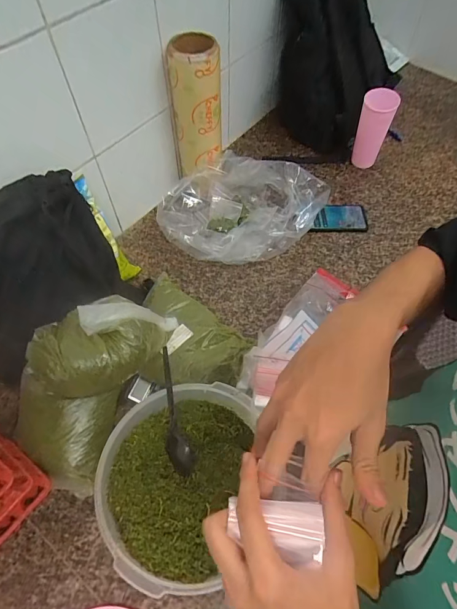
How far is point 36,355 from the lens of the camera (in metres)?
0.50

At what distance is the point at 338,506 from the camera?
0.940ft

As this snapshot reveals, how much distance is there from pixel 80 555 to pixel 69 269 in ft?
1.40

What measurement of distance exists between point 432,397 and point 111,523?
14.10 inches

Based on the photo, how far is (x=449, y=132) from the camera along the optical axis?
1.05m

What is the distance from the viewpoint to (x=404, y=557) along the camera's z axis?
27.7 cm

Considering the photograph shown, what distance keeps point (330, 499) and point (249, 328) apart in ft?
1.42

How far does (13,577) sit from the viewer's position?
19.83 inches

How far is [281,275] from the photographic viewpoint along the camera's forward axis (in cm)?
77.0

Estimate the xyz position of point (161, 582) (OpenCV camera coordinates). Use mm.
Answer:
(-66, 277, 359)

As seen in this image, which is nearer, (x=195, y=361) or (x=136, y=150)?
(x=195, y=361)

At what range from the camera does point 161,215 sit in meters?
0.76

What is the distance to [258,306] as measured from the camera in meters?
0.73

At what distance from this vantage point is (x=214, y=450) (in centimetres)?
43.8

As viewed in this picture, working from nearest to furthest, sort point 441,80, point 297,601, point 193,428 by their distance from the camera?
point 297,601
point 193,428
point 441,80

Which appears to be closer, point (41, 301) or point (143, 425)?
point (143, 425)

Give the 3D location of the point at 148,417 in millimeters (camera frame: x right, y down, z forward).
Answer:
(-104, 148, 472)

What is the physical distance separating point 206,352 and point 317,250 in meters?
0.37

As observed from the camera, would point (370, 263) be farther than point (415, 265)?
Yes

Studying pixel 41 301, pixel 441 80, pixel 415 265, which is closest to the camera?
pixel 415 265

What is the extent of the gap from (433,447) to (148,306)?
482mm

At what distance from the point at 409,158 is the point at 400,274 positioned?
80.3cm

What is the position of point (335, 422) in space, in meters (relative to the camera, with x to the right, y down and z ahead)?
(0.080, 0.089, 0.271)
